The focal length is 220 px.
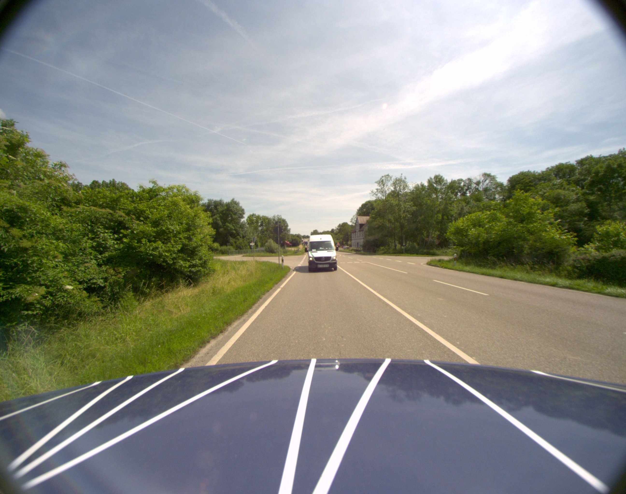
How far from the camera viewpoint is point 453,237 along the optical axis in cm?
1983

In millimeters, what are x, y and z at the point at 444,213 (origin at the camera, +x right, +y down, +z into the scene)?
(24419, -6783, 41097)

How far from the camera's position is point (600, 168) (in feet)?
126

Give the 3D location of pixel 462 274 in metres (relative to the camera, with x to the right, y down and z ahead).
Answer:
(8.82, 1.49, 13.06)

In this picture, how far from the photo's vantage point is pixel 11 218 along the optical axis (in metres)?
3.52

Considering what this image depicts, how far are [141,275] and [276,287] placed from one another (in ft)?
15.8

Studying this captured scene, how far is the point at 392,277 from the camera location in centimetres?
1185

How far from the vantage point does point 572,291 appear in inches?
309

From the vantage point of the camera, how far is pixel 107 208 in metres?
6.62

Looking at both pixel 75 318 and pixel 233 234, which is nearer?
pixel 75 318

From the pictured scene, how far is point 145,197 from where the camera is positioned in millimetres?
8189

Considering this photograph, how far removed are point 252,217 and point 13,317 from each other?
68.2 metres

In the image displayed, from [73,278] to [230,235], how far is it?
2061 inches

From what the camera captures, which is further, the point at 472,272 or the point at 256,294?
the point at 472,272

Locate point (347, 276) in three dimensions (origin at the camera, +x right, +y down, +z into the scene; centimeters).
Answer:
(191, 153, 1259)

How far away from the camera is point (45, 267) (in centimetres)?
404

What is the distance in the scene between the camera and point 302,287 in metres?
9.53

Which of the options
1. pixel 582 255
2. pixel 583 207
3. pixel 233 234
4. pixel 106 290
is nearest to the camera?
pixel 106 290

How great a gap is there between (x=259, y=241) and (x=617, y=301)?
58.4m

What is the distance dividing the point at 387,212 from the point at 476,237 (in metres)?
31.5

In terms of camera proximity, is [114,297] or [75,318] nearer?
[75,318]

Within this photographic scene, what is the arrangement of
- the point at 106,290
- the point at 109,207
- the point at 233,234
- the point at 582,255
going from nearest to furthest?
1. the point at 106,290
2. the point at 109,207
3. the point at 582,255
4. the point at 233,234

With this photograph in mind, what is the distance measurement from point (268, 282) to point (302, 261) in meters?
17.1
